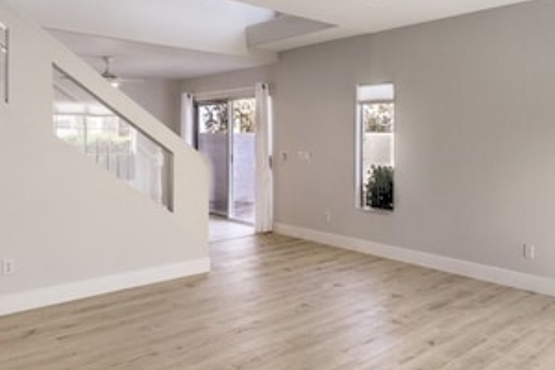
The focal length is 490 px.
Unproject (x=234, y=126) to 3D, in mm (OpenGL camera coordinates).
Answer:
(-683, 1065, -8910)

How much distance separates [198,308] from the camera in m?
4.38

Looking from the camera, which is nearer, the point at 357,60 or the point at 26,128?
the point at 26,128

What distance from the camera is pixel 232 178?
8.94 metres

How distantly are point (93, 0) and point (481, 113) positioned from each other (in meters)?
4.33

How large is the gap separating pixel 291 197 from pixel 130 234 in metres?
2.79

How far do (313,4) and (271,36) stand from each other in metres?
1.97

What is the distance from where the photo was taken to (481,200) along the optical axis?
4738mm

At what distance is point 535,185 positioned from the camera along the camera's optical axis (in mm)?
4256

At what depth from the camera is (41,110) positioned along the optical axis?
177 inches

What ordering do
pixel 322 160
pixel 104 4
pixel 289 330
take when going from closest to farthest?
pixel 289 330, pixel 104 4, pixel 322 160

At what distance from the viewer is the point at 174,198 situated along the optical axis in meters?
5.37

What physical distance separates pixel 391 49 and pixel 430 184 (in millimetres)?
1680

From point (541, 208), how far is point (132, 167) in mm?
3999

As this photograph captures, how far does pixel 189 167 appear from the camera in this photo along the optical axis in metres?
5.47

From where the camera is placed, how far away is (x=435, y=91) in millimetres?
5110

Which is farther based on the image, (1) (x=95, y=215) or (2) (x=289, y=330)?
(1) (x=95, y=215)

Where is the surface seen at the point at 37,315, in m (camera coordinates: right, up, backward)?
(-1.84, -1.01, -4.39)

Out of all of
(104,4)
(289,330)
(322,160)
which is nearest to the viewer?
(289,330)

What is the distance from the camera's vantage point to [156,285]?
5092mm

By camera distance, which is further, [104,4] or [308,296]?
[104,4]

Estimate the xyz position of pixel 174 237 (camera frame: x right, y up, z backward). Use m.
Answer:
(-0.99, -0.52, -5.34)

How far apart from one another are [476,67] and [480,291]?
223 cm
